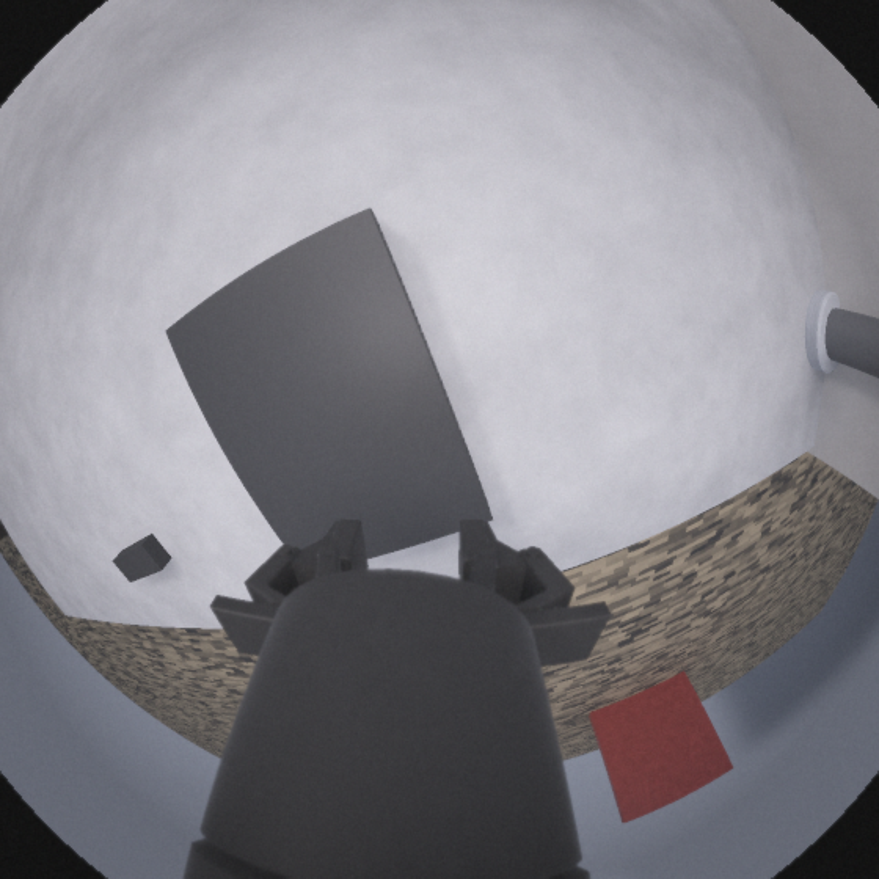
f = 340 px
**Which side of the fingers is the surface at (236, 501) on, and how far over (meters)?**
Left by 0.145 meters

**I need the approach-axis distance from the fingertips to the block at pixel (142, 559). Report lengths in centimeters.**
7.0 centimeters

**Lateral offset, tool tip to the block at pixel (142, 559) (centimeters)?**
Left by 27.9 centimeters

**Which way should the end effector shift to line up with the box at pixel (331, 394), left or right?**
Left

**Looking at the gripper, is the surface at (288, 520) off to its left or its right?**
Left

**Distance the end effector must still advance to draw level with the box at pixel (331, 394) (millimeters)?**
72 millimeters

